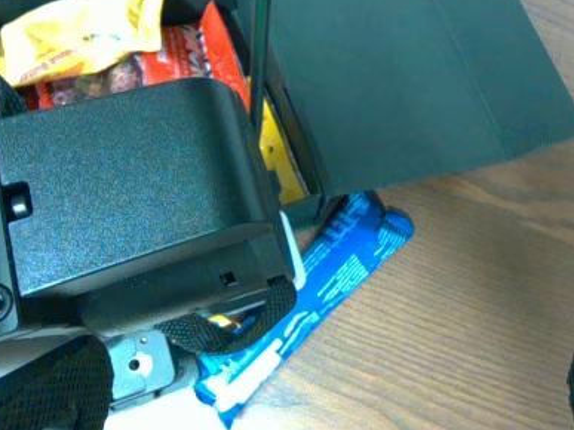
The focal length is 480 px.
If objects were handed over in order from the top of the image to the bottom, which of the blue packet at pixel (365, 232) or the yellow packet at pixel (76, 36) would be handed over first?
the yellow packet
If the gripper and the yellow packet at pixel (76, 36) were listed in the camera's left-to-right order, would the yellow packet at pixel (76, 36) come first?
yes
From the camera's view, would pushing the blue packet at pixel (365, 232) on its left side make it slide toward the yellow packet at pixel (76, 36)?
no
